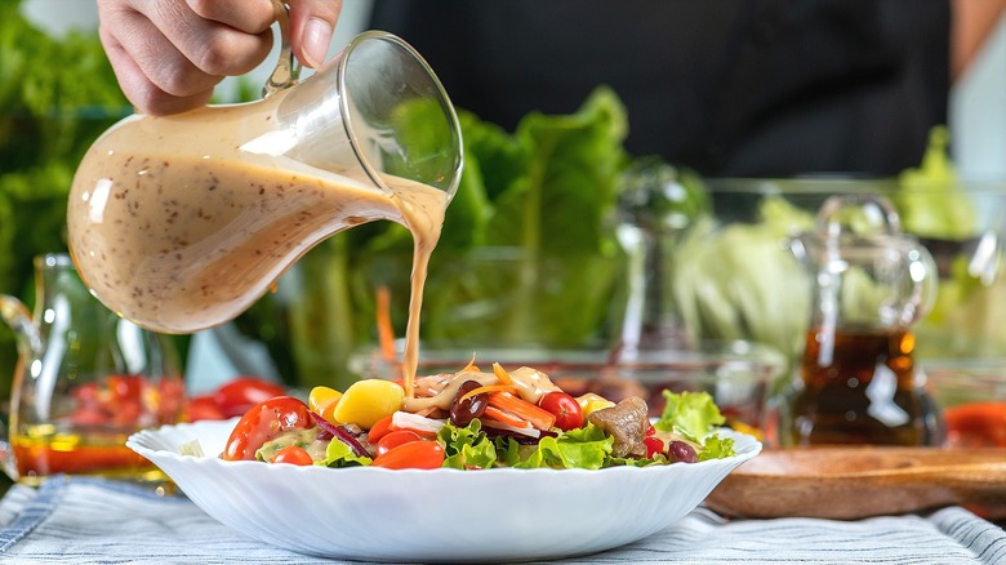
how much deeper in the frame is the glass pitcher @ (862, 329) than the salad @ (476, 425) Around 19.9cm
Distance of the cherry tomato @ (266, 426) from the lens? Around 72.6cm
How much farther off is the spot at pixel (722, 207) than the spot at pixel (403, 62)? Around 47.5cm
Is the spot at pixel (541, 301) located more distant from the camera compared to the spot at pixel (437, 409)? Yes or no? Yes
